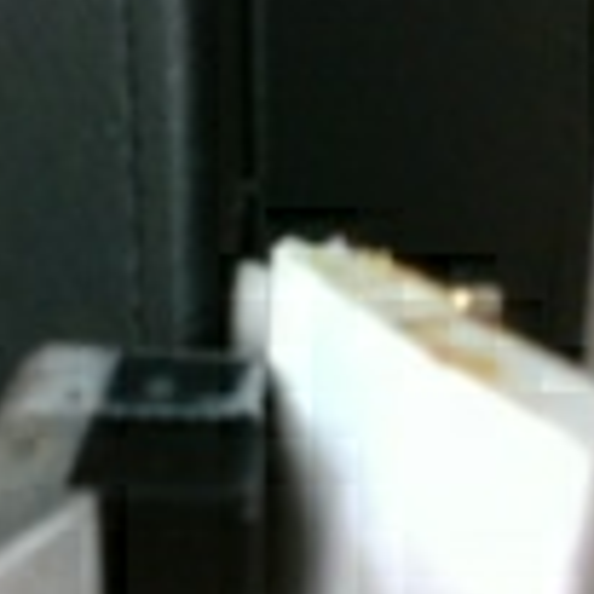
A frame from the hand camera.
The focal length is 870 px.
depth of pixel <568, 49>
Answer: about 7.8 centimeters
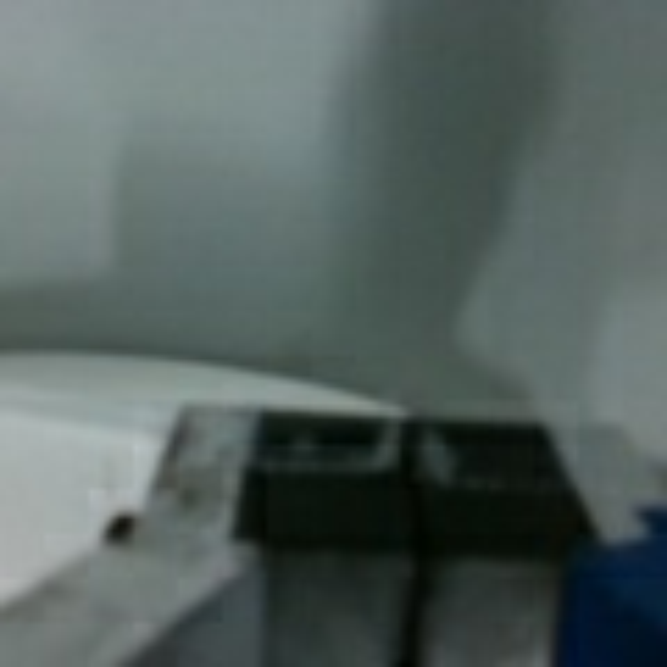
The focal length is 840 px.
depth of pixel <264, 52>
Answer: about 7.0 centimeters
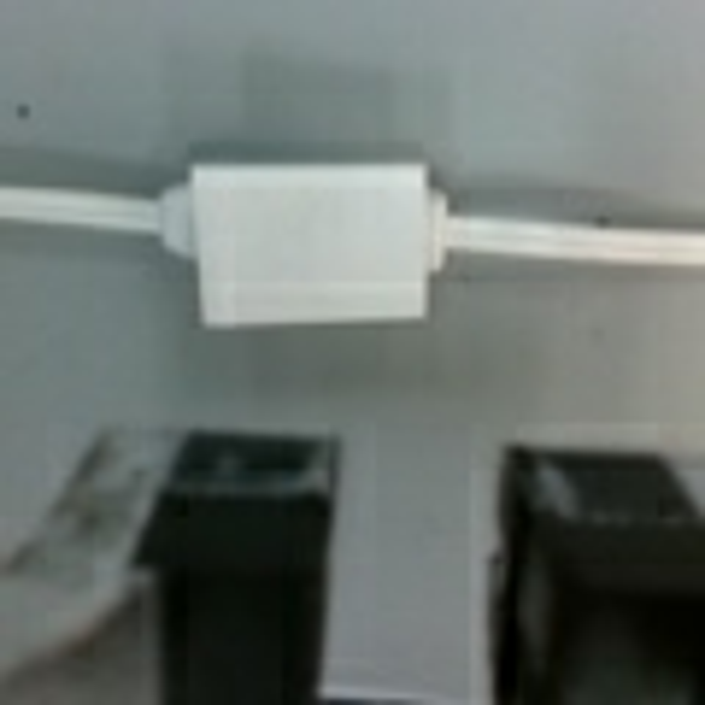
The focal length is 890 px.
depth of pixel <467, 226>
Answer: about 18.1 centimeters
